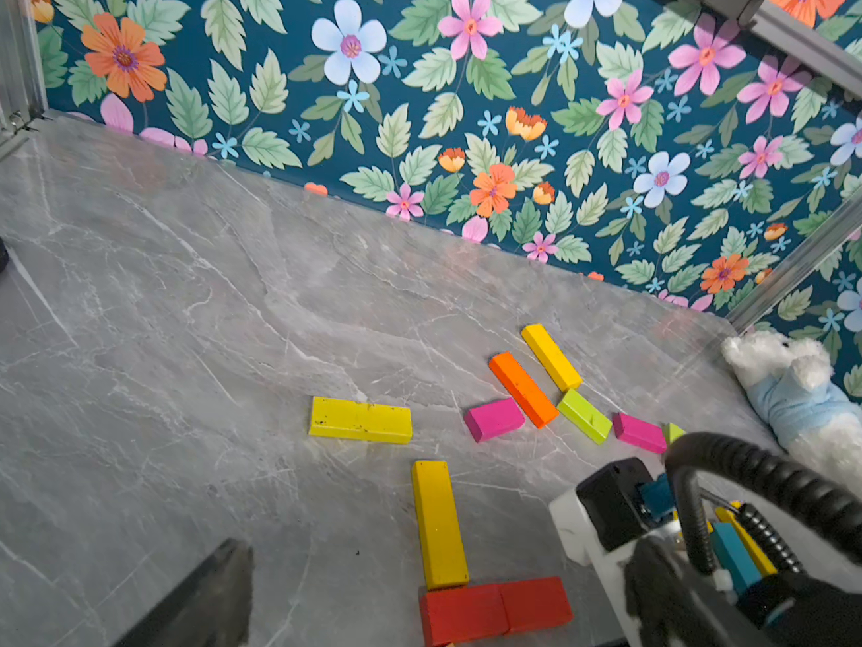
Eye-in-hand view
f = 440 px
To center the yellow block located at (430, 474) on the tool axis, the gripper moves 18 millimetres left and 199 millimetres down.
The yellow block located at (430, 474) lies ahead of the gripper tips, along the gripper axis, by 212 millimetres.
